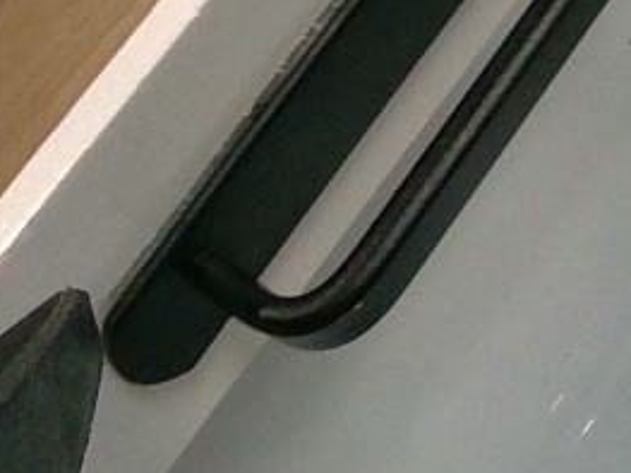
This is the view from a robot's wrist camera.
closer to camera (the spot at 461,15 vs the spot at 39,298) = The spot at 39,298
direct distance the spot at 39,298–the spot at 584,142 = 232 mm
the spot at 584,142 compared to the spot at 413,22, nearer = The spot at 413,22
the spot at 550,421 / the spot at 413,22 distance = 174 mm
closest between the spot at 550,421 and the spot at 51,406 = The spot at 51,406
the spot at 620,61 camera range = 339 mm
d(the spot at 461,15, the spot at 620,61) = 177 mm
